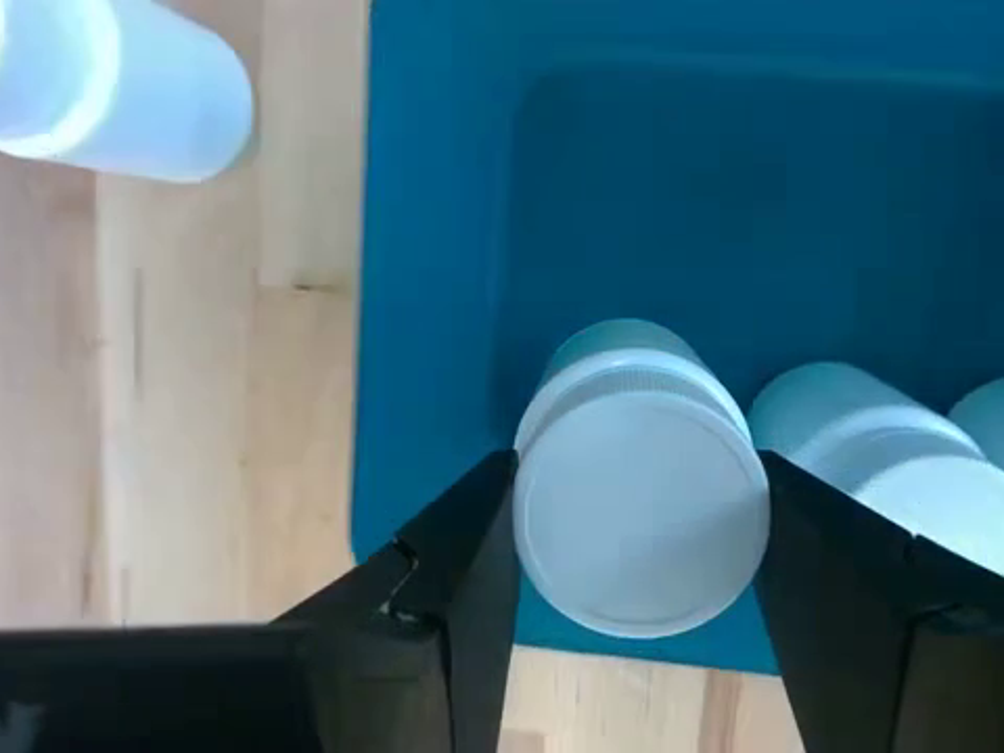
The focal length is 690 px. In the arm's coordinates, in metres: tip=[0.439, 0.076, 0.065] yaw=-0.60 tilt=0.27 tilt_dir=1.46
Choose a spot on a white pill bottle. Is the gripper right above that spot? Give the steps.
White pill bottle: pixel (636, 503)
Going straight down, the gripper lands at: (647, 490)
Offset right in the picture ≈ -0.001 m
Offset up in the picture ≈ 0.002 m
Picture right, in the arm's axes = (cos(yaw), sin(yaw)) = (cos(-0.60), sin(-0.60)) = (0.825, -0.565)
Picture up, in the arm's axes = (-sin(yaw), cos(yaw)) = (0.565, 0.825)
Move = offset right × picture right + offset up × picture up = -0.001 × (0.825, -0.565) + 0.002 × (0.565, 0.825) = (0.000, 0.002) m
Goal = tip + move = (0.439, 0.076) + (0.000, 0.002) = (0.439, 0.078) m
Distance to move = √(0.000² + 0.002²) = 0.002 m
Lined up (within 0.02 m)? 0.002 < 0.02, so yes
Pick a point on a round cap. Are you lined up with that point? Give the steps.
Round cap: pixel (540, 521)
Going straight down, the gripper lands at: (647, 490)
Offset right in the picture ≈ -0.014 m
Offset up in the picture ≈ -0.001 m
Picture right, in the arm's axes = (cos(yaw), sin(yaw)) = (cos(-0.60), sin(-0.60)) = (0.825, -0.565)
Picture up, in the arm's axes = (-sin(yaw), cos(yaw)) = (0.565, 0.825)
Move = offset right × picture right + offset up × picture up = -0.014 × (0.825, -0.565) + (-0.001) × (0.565, 0.825) = (-0.012, 0.007) m
Goal = tip + move = (0.439, 0.076) + (-0.012, 0.007) = (0.427, 0.083) m
Distance to move = √((-0.012)² + 0.007²) = 0.014 m
Lined up (within 0.02 m)? 0.014 < 0.02, so yes
